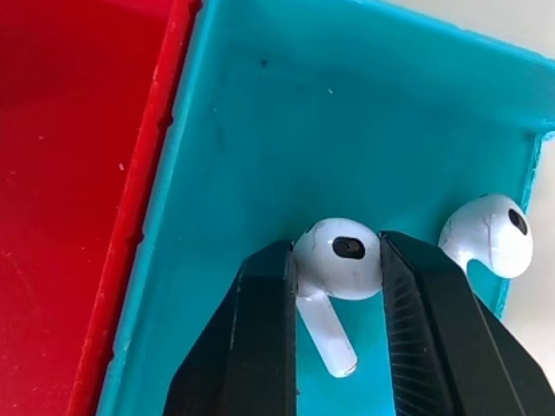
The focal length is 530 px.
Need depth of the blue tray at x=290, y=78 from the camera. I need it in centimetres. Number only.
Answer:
11.7
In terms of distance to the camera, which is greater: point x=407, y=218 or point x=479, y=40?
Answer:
point x=407, y=218
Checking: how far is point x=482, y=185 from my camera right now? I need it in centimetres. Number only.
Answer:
12.8
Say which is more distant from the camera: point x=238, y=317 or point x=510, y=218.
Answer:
point x=510, y=218
